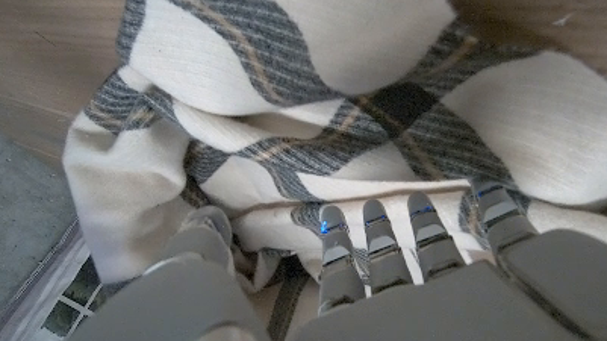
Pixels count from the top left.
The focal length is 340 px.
Measured from the camera, pixel (93,90) is 39 cm away.
The range from the camera to pixel (32,287) is 86 cm.
Relative to the camera, pixel (572,108) sits at a depth of 13 cm.
Of pixel (548,2) and pixel (24,11), the more distant from the viewpoint is pixel (24,11).
From the lens, pixel (312,0) is about 15 cm away.
Measured from the camera, pixel (64,282) is 84 cm away.
